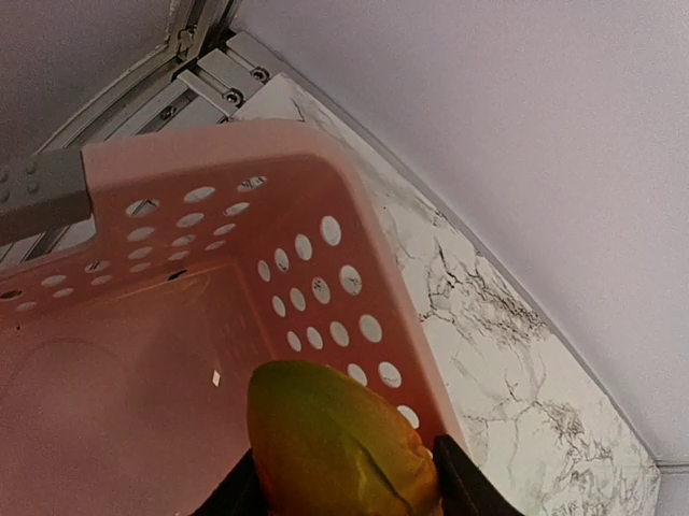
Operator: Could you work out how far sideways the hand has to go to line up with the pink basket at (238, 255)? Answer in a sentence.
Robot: It's 49 millimetres left.
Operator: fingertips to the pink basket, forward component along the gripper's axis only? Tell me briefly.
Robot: The pink basket: 74 millimetres.
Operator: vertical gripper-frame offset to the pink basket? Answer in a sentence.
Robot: Nudge it 29 millimetres up.
